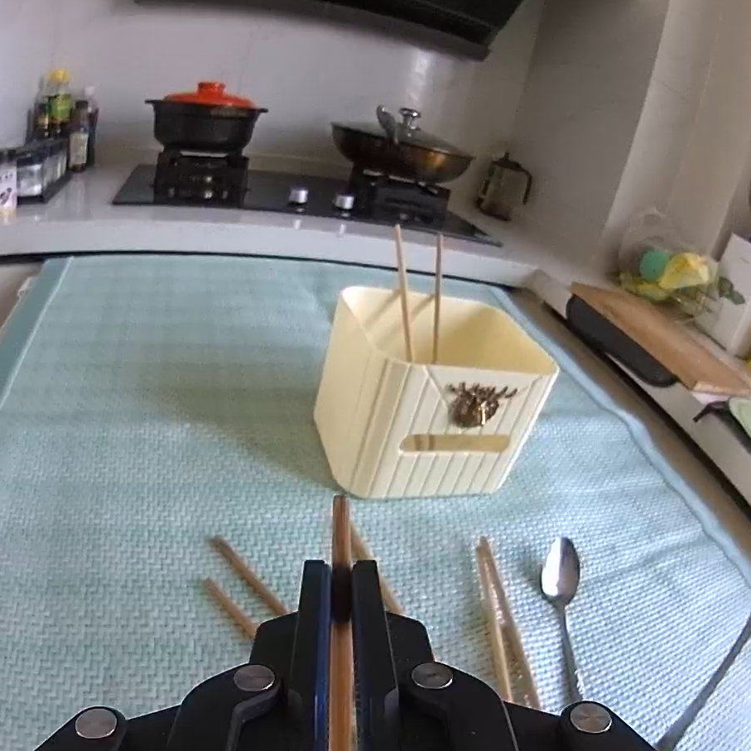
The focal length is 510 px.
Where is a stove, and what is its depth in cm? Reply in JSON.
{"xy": [180, 179], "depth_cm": 85.6}
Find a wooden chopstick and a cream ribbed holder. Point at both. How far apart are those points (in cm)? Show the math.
Wooden chopstick: pixel (222, 546), depth ≈ 33.8 cm
Cream ribbed holder: pixel (401, 430), depth ≈ 36.1 cm
Gap across the image ≈ 14.7 cm
Depth gap = 36.1 - 33.8 = 2.3 cm
Straight-line distance = sqrt(gap across the image^2 + depth gap^2) = sqrt(14.7^2 + 2.3^2) = 14.9 cm
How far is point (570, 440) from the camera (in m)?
0.539
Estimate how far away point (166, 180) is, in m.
0.847
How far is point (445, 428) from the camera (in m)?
0.372
